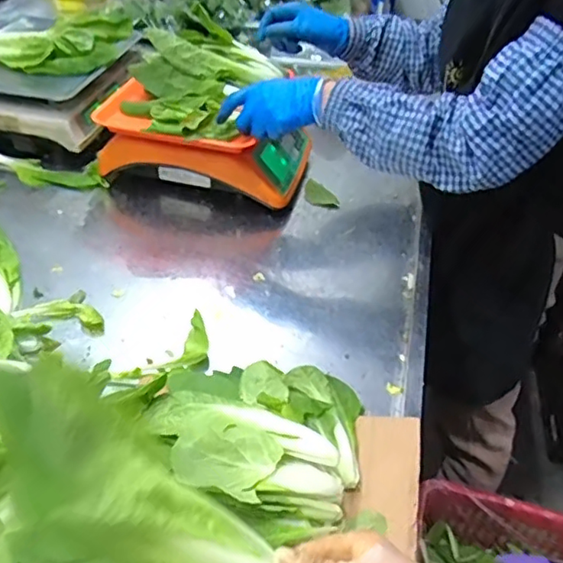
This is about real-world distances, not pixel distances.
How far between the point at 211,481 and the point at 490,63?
1.650 ft

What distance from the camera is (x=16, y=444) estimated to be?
1.031ft

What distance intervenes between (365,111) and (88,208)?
1.349 feet

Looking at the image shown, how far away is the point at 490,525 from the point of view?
0.951 metres

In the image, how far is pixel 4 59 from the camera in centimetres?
91.6

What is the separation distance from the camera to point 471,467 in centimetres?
103.5

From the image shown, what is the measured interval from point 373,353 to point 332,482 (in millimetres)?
223

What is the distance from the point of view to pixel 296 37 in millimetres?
851

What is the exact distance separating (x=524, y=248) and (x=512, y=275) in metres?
0.049

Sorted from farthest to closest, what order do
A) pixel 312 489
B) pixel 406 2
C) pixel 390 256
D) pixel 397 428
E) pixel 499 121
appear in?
1. pixel 406 2
2. pixel 390 256
3. pixel 499 121
4. pixel 397 428
5. pixel 312 489

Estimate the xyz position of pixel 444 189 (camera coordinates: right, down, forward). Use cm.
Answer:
(19.0, -10.7, 68.9)

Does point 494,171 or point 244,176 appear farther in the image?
point 244,176

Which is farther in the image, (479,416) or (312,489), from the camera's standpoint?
(479,416)

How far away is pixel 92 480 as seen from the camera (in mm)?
330

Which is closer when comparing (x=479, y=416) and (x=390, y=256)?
(x=390, y=256)

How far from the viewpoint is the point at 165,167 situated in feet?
2.812

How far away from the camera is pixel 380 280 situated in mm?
769

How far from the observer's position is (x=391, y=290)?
75.7 centimetres

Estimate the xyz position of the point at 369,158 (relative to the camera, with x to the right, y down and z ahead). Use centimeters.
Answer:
(10.6, -14.8, 71.2)

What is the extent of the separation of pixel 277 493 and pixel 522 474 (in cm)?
104.9

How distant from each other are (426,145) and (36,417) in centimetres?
50.4

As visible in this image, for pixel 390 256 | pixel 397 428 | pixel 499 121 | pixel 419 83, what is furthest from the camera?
pixel 419 83

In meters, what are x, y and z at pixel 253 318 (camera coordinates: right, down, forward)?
(-0.032, 0.043, 0.682)
